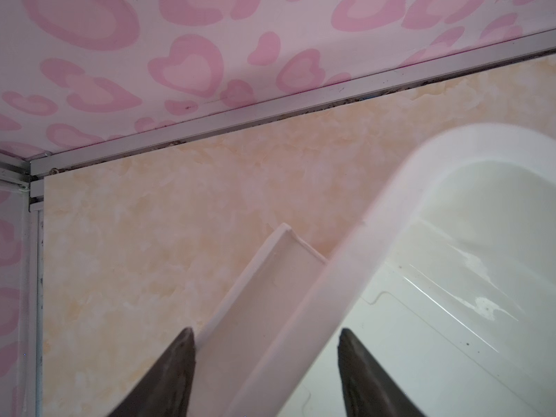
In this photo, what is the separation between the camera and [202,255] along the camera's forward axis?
253 millimetres

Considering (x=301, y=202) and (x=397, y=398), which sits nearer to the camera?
(x=397, y=398)

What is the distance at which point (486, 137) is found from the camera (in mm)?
82

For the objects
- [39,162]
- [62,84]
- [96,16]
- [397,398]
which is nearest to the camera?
[397,398]

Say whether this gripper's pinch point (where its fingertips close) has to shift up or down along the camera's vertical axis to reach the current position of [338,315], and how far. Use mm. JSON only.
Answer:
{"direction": "up", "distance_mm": 19}

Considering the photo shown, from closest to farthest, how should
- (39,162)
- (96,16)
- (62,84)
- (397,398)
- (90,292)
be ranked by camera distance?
(397,398) → (96,16) → (62,84) → (90,292) → (39,162)

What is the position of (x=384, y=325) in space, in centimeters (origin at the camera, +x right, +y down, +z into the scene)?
(10.0, 10.4, 22.7)

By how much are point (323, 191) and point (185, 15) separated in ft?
0.628

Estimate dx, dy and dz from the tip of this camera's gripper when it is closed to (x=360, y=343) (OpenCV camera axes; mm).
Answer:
(34, -7, -11)

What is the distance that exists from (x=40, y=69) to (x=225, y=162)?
0.179 m

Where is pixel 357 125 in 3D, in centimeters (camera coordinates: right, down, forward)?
(8.7, -8.7, 26.5)

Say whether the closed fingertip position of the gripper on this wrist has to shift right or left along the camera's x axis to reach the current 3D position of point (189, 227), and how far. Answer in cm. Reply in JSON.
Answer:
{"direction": "left", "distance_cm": 9.5}

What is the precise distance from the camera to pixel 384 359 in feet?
0.731

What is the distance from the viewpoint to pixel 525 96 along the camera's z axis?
0.848 ft

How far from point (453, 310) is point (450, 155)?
0.206 metres

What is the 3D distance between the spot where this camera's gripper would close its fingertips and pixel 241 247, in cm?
16.2

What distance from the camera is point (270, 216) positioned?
25.5 centimetres

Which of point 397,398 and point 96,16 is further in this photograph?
point 96,16

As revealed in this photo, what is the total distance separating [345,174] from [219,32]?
6.89 inches

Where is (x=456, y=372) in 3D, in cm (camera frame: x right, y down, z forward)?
(15.9, 13.7, 21.8)

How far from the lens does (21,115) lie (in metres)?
0.238

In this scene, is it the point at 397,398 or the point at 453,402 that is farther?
the point at 453,402

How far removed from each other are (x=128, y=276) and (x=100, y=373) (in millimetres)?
98

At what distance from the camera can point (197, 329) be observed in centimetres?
24.3

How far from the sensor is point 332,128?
26.7 cm

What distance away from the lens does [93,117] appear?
26.2cm

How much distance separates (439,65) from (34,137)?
0.494m
